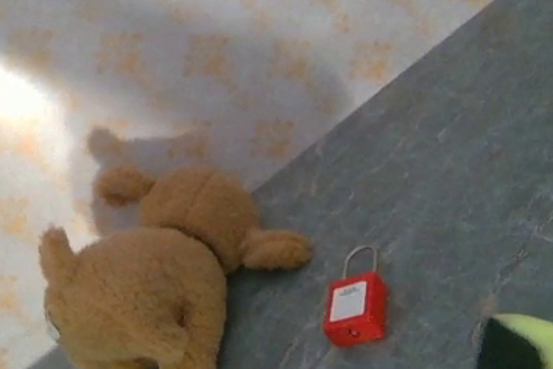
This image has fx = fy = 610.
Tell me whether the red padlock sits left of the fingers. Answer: no
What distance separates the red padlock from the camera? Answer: 43 centimetres
